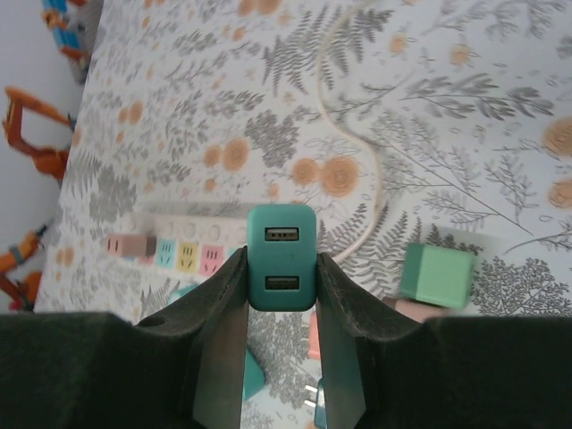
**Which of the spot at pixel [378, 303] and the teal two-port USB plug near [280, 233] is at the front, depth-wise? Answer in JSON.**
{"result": "spot at pixel [378, 303]"}

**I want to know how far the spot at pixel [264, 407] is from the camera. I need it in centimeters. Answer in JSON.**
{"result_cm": 35.3}

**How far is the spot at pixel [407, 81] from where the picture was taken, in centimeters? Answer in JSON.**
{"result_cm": 30.9}

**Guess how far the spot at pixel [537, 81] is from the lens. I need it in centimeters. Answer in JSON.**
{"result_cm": 25.1}

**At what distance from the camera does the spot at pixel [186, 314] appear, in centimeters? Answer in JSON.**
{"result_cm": 8.0}

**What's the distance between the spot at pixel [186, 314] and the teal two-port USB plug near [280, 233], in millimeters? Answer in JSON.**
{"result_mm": 56}

